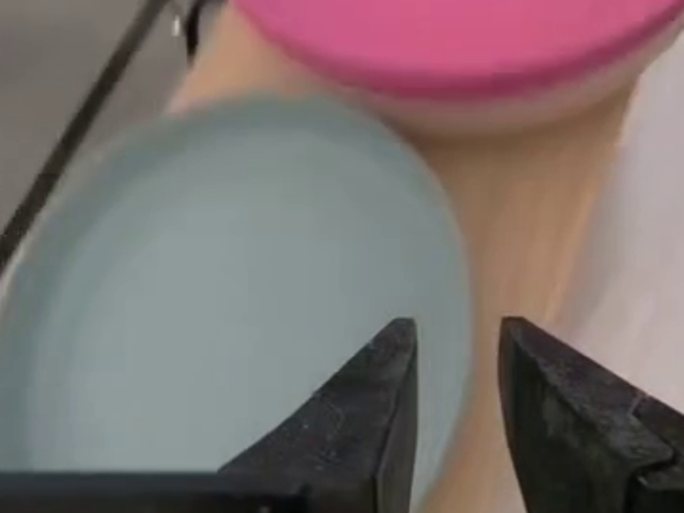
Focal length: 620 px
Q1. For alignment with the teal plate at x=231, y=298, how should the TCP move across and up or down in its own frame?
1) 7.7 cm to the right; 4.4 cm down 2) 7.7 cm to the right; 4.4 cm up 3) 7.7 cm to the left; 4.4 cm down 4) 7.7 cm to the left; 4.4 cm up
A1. 3)

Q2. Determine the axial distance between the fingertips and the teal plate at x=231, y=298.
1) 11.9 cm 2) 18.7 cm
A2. 1)

